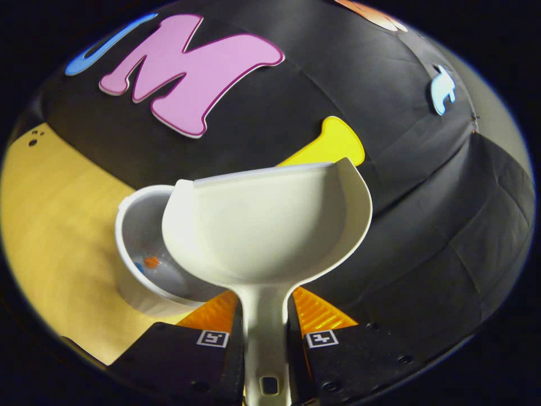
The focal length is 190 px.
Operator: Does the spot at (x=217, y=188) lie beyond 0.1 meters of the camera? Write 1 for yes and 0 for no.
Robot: 1
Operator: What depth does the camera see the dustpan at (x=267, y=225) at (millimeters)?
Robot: Around 169 millimeters.
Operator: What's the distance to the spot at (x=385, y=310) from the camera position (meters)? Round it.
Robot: Its depth is about 0.44 meters.
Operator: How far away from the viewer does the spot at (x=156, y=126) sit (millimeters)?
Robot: Looks like 295 millimeters.
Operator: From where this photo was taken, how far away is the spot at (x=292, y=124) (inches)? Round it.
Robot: Maybe 13 inches.
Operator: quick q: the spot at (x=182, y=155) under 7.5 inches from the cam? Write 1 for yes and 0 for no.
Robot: 0
